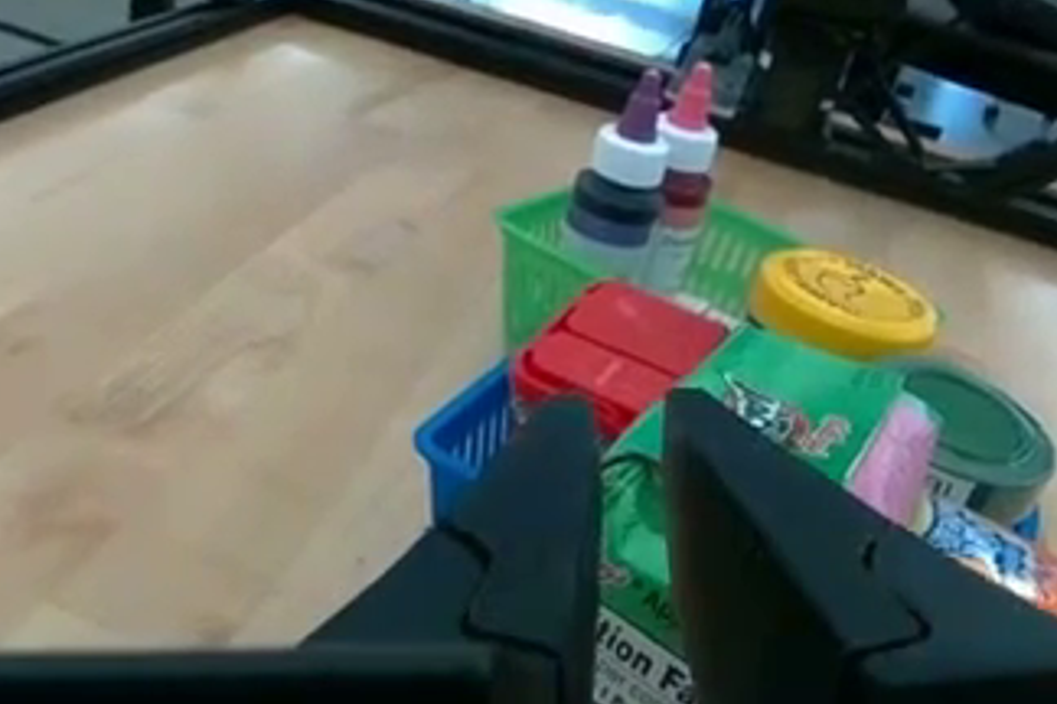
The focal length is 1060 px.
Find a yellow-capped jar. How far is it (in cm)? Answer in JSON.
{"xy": [830, 301], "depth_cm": 26.4}
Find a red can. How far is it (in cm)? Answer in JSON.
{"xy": [628, 343], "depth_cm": 27.9}
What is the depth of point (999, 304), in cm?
57.8
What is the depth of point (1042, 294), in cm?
60.8
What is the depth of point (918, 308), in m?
0.274
